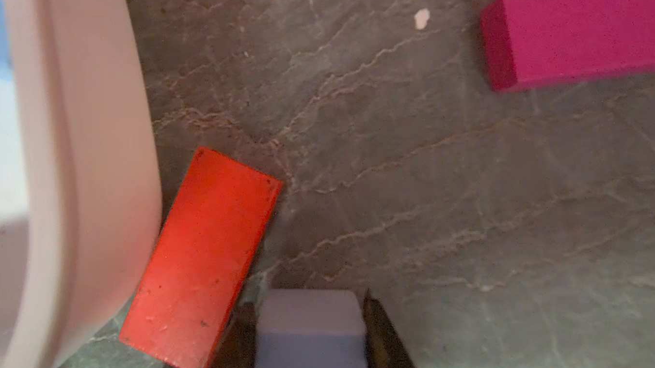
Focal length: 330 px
Is the width of the red block @ [201, 262] over 0.01 m?
A) Yes
B) No
Answer: A
in this photo, which way does the red block @ [201, 262] have to slide to end up at the magenta block @ [594, 28]: right or left?
A) left
B) right
Answer: B
To bring the small blue block @ [310, 358] to the red block @ [201, 262], should the robot move it toward the left or the right side of the image?
A) left
B) right
Answer: A
If the small blue block @ [310, 358] were slid to the magenta block @ [594, 28], which way would it move in the image, down or up?
A) down
B) up
Answer: B
The magenta block @ [594, 28] remains still. In the picture, must the red block @ [201, 262] travel down or up to get to it?
A) up
B) down
Answer: A
